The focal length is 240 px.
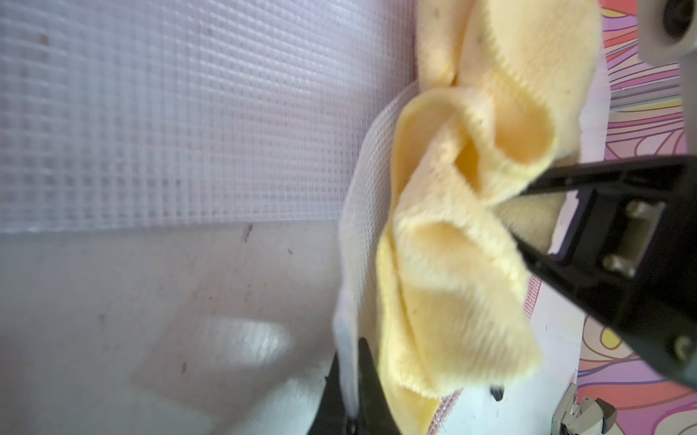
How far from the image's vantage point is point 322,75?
88mm

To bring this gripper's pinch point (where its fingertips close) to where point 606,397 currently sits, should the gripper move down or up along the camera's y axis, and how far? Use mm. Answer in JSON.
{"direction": "down", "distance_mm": 317}

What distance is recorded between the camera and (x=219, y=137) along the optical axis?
0.071 metres

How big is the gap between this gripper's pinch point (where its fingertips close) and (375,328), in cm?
1.5

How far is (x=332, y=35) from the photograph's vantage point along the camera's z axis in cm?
8.9

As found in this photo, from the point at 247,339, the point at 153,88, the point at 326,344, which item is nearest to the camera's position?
the point at 153,88

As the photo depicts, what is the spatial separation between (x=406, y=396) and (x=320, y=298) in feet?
0.184

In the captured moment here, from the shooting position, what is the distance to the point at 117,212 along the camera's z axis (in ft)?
0.194

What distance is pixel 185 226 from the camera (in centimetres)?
6.8

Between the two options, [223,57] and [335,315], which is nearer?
[223,57]

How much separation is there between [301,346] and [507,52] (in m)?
0.121

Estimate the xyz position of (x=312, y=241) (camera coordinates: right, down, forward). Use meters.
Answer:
(-0.014, 0.010, 0.094)

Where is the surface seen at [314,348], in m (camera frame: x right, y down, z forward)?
(-0.014, 0.052, 0.100)

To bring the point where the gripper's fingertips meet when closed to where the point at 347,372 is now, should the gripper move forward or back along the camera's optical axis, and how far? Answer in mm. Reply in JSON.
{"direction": "back", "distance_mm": 21}

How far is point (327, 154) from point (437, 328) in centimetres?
7.4

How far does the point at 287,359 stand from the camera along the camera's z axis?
93 millimetres

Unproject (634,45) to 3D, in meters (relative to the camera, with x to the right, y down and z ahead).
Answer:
(0.593, -0.330, 0.504)

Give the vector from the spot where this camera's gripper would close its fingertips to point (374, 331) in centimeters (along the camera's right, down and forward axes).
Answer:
(1.1, -0.4, 0.8)

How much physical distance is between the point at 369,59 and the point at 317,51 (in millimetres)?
23

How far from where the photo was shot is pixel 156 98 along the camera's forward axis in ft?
0.202

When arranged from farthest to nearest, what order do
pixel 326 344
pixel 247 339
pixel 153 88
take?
pixel 326 344
pixel 247 339
pixel 153 88

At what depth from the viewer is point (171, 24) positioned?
62mm

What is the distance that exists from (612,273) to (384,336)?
9.5cm

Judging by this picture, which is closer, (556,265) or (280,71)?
(280,71)

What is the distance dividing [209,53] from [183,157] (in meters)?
0.028

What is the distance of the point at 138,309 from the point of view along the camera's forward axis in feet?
0.209

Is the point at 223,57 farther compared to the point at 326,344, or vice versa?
the point at 326,344
